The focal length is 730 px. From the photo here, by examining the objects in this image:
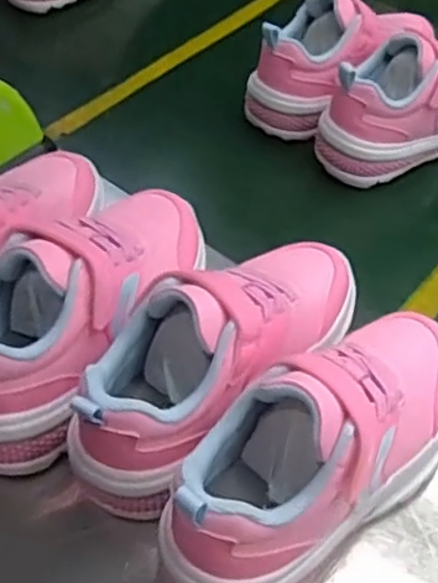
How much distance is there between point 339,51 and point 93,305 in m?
0.317

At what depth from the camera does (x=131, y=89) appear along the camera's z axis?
672 mm

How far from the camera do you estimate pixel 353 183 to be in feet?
1.903

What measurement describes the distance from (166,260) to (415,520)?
0.679ft

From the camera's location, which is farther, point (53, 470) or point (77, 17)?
point (77, 17)

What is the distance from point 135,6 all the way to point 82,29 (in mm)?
65

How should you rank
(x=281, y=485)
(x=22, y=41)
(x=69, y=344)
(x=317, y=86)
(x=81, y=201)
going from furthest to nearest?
(x=22, y=41), (x=317, y=86), (x=81, y=201), (x=69, y=344), (x=281, y=485)

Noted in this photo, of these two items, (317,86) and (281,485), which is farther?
(317,86)

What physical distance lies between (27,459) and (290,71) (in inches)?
13.95

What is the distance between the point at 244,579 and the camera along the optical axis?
1.077 ft

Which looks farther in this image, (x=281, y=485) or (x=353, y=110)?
(x=353, y=110)

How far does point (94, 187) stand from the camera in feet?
1.690

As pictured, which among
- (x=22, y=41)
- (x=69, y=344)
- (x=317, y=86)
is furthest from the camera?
(x=22, y=41)

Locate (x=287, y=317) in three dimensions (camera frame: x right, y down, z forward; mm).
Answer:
(38, 14, 399)

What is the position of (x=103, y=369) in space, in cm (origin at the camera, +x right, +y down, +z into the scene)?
(-5.5, 3.7, 36.1)

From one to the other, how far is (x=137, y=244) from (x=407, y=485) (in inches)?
8.15

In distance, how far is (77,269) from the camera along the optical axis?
1.275 ft

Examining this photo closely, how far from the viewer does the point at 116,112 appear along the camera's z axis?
0.662 metres

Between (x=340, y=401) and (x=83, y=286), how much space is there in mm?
149

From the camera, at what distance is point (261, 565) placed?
33.0cm

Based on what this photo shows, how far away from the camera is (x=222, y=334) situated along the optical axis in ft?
1.181

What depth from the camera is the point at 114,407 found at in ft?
1.107

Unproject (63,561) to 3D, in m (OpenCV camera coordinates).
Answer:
(-0.078, 0.137, 0.387)
